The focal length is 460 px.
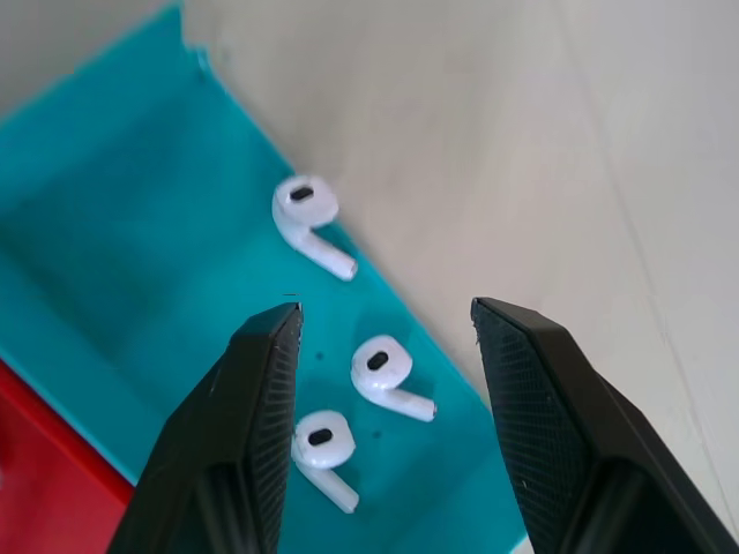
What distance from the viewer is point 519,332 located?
0.256 feet

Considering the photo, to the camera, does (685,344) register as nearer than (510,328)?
No

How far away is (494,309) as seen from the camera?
93 millimetres

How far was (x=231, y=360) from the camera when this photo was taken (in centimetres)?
7.2

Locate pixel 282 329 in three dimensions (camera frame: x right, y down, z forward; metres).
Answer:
(-0.015, 0.009, 0.082)

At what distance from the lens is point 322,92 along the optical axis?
0.174m

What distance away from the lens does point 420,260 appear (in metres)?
0.183

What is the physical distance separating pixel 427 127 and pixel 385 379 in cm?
9.9

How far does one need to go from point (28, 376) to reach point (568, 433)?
125 millimetres

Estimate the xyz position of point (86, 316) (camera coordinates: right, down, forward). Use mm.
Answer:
(-94, 13, 153)

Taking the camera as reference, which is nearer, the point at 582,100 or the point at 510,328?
the point at 510,328

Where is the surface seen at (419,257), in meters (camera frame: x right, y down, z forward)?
(0.022, -0.008, 0.183)

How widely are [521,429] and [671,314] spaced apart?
16.6 cm

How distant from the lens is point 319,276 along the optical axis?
0.560ft

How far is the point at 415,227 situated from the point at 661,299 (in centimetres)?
11.7

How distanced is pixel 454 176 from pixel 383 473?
0.120 meters

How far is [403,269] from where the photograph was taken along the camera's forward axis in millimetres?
183

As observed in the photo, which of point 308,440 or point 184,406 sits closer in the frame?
point 184,406

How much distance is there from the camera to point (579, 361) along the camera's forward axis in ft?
0.228

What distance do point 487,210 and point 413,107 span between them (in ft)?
0.167

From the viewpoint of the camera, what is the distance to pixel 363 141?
177mm
